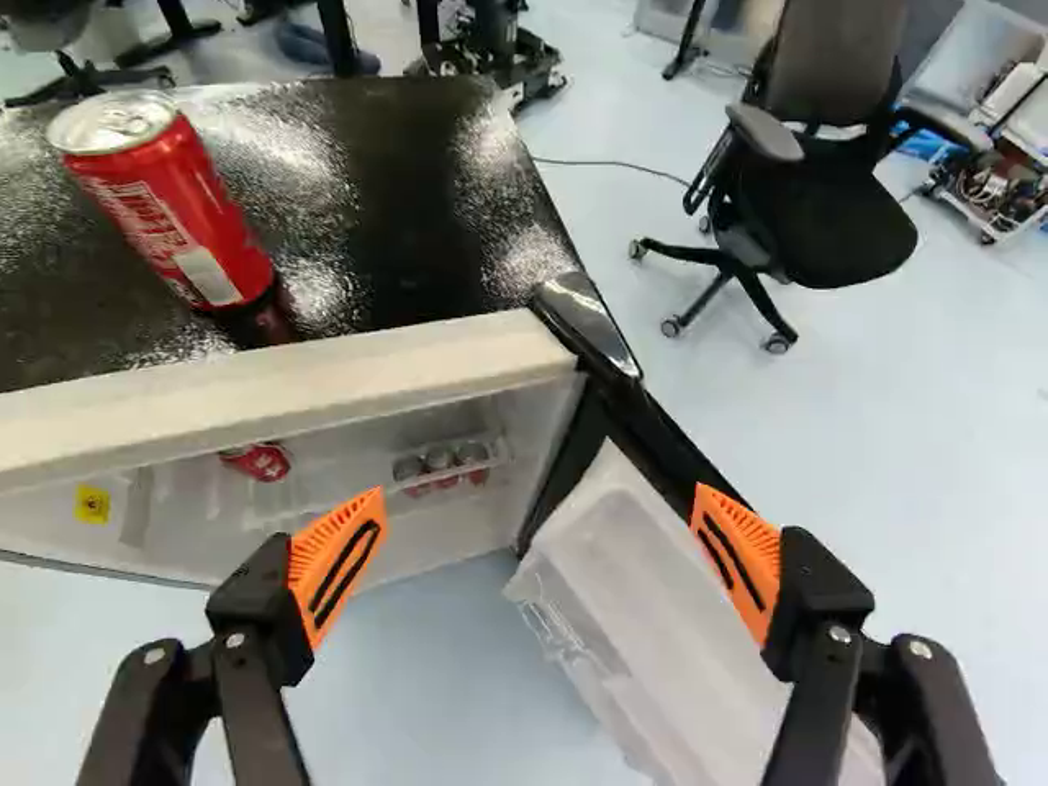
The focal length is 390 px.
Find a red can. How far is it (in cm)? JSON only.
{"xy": [128, 146], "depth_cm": 16.6}
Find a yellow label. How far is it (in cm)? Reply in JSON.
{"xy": [92, 500], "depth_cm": 32.0}
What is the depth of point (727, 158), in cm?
98.1
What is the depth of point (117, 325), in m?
0.234
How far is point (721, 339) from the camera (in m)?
1.372
